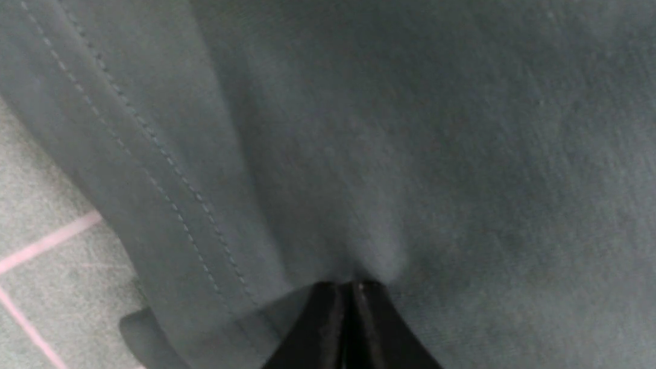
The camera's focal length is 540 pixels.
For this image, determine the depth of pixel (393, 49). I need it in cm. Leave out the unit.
9.9
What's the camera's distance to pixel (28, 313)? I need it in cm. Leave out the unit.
12.9
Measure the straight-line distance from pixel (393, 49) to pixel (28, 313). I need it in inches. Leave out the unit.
4.1
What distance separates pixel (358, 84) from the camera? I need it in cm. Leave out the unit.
10.1
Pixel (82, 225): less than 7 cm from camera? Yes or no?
No.
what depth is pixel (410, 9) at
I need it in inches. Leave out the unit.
3.8
